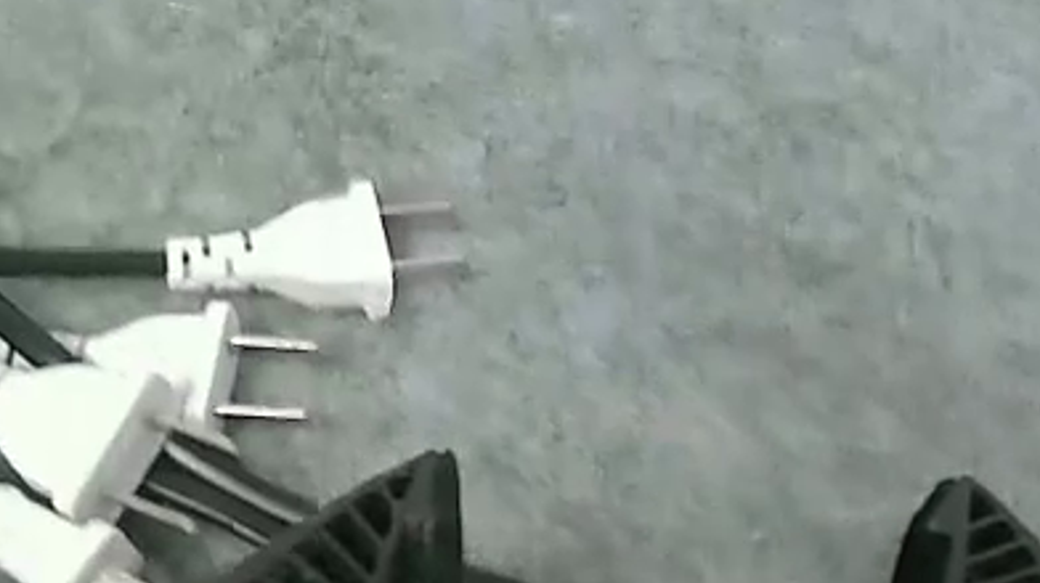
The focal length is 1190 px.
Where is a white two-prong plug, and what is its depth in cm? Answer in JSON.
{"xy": [322, 255], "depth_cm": 21.1}
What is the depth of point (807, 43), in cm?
26.5
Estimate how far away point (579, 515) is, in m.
0.20
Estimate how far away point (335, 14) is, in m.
0.25
